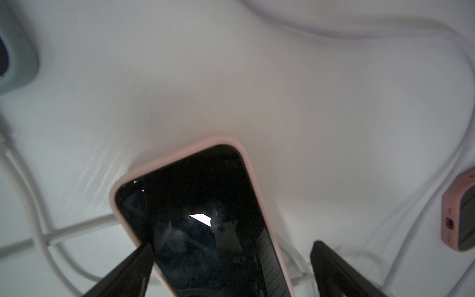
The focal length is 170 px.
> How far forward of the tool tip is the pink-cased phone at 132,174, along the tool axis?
1.5 centimetres
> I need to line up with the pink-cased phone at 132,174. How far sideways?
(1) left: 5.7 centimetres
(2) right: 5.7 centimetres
(1) left: 5.7 centimetres
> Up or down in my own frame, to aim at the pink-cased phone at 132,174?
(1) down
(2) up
(2) up
